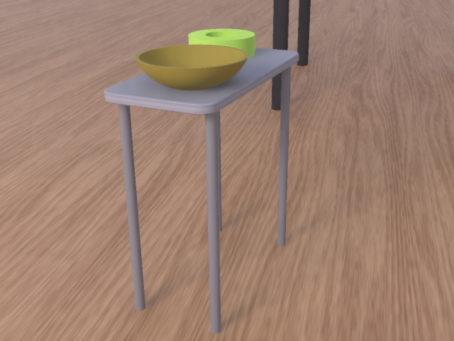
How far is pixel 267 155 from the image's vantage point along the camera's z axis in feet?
2.941

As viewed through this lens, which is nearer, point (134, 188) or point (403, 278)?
point (134, 188)

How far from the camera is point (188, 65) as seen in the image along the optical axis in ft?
1.619

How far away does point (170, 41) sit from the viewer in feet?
5.800

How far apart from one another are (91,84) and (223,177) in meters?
0.601

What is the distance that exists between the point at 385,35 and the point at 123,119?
1.526 m

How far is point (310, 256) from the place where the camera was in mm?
627

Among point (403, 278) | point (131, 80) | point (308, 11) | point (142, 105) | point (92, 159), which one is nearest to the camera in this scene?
point (142, 105)

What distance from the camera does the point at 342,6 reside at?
244.3 cm

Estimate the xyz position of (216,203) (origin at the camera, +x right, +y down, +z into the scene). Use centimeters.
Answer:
(-0.8, 2.6, 46.2)

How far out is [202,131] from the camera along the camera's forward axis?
39.63 inches

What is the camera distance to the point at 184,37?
1831mm

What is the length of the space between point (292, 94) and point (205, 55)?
733mm

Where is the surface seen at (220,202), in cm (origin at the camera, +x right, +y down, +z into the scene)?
(-0.8, 3.7, 66.4)

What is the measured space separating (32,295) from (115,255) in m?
0.100

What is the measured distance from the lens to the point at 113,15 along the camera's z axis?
226.9 centimetres

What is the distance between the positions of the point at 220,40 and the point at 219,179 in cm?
17.3

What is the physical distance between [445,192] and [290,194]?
0.205 m

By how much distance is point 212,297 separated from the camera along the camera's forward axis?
0.496m

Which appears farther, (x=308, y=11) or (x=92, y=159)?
(x=308, y=11)

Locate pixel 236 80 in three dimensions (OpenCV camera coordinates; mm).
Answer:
(8, -73, 477)

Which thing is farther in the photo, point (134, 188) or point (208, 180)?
point (134, 188)

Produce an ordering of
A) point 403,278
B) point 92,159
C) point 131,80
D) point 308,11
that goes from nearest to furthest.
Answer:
point 131,80, point 403,278, point 92,159, point 308,11
